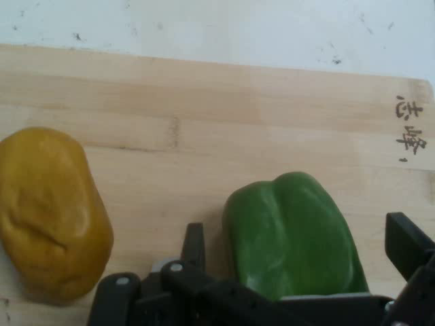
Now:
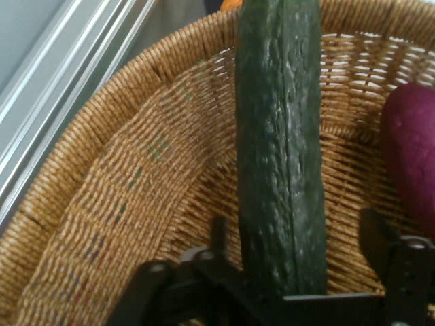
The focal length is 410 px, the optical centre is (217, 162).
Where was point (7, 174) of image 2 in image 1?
out of view
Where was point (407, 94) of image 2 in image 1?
out of view
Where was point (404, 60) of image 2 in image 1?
out of view
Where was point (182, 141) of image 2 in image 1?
out of view
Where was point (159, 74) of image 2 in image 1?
out of view
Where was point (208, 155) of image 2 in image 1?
out of view
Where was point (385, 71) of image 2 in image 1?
out of view
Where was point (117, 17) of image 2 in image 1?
out of view
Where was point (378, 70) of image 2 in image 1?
out of view
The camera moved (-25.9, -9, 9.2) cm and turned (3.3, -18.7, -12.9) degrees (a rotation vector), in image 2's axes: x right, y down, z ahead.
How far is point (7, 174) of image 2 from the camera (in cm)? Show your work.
Match in image 1: out of view, so can't triangulate
Estimated depth: about 37.5 cm
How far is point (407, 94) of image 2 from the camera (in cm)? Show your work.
Match in image 1: out of view, so can't triangulate
Estimated depth: about 21.8 cm
